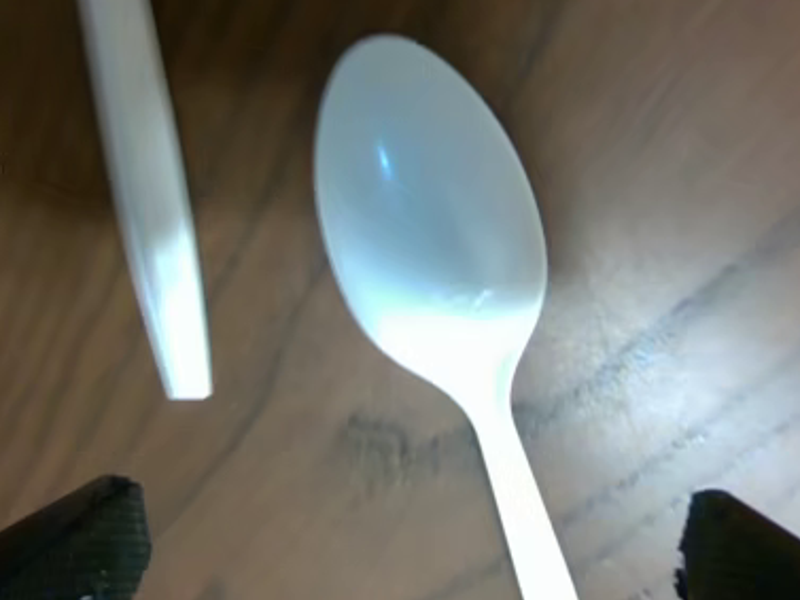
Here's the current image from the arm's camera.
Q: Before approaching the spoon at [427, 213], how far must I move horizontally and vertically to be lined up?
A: right 0.003 m / up 0.033 m
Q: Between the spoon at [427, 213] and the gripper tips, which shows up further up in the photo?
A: the spoon at [427, 213]
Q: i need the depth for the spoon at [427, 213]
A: approx. 0.120 m
